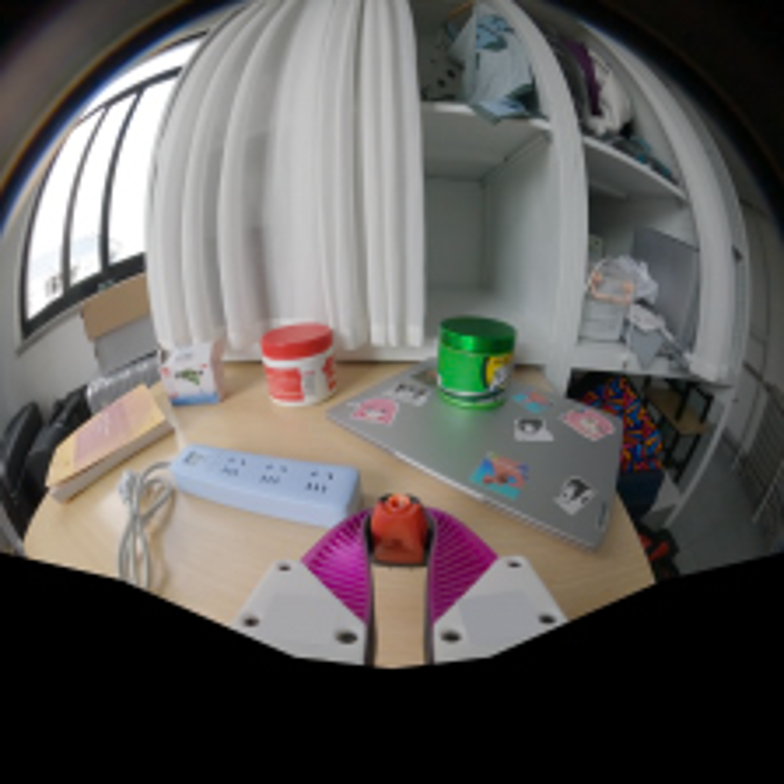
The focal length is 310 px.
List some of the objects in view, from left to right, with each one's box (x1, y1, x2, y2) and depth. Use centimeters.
1. cardboard box: [158, 340, 224, 406], 37.5 cm
2. blue power strip: [172, 444, 360, 528], 21.4 cm
3. red and white jar: [262, 322, 336, 406], 35.5 cm
4. silver laptop: [329, 360, 623, 550], 26.1 cm
5. green jar: [438, 315, 514, 410], 31.6 cm
6. clear plastic container: [578, 266, 634, 343], 43.6 cm
7. colorful patterned bag: [581, 374, 662, 472], 53.4 cm

